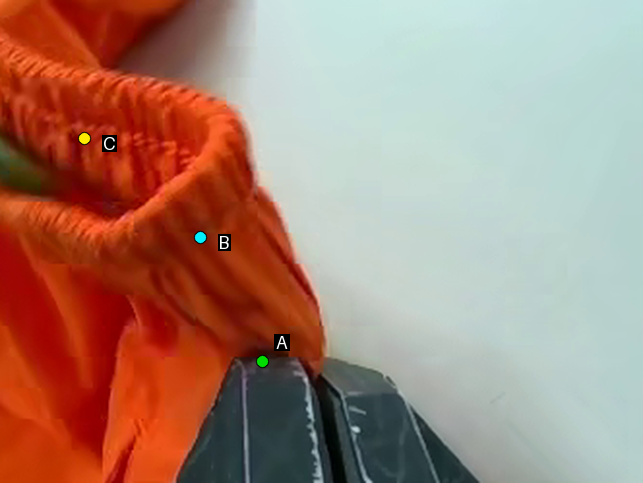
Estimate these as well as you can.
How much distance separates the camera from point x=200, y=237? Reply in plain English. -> 79 mm, roughly.
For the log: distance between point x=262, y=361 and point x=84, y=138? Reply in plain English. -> Best guess: 37 mm.
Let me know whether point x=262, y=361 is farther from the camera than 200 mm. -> No.
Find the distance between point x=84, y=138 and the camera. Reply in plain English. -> I'd say 91 mm.
